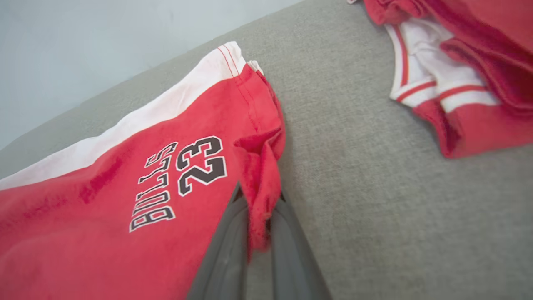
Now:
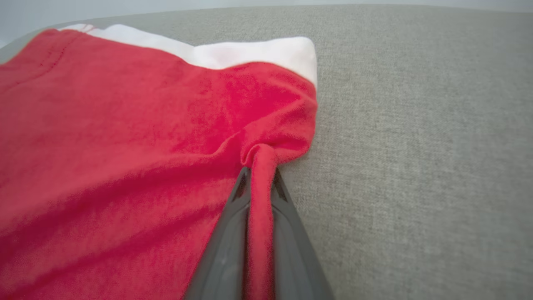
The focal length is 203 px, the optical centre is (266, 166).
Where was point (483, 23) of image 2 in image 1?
[278, 35]
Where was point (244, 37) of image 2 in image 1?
[122, 113]
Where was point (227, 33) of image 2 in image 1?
[113, 112]
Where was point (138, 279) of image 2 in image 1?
out of view
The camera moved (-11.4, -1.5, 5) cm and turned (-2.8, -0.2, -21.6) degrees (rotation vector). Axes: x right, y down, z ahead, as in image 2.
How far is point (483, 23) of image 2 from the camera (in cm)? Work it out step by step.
Same point in image 1: (278, 35)
Lens distortion: too large to triangulate
Estimated depth ≈ 15.3 cm
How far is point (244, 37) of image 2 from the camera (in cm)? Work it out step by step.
Same point in image 1: (122, 113)
Lens distortion: small
With the camera's turn undone = (122, 113) rotated by (2.8, 0.2, 21.6) degrees = (152, 52)
Shift in x = 152 - 244 = -92 px
Pixels from centre = 152 - 266 = -114 px
Depth = (focal length × move right - pixels from centre × move ahead) / shift = (203 × (-11.4) - (-114) × 5) / (-92) = (-2314.2 - (-570)) / (-92) = -1744.2 / (-92) = 19.0 cm
